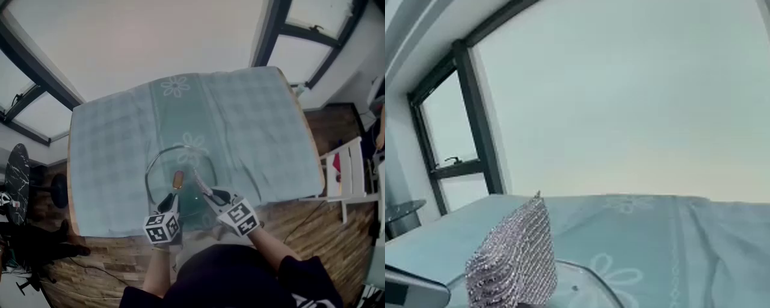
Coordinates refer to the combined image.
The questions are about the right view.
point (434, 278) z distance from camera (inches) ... 10
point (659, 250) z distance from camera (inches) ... 14
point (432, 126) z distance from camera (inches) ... 62
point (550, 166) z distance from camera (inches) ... 46
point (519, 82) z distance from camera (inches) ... 45
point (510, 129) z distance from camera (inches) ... 49
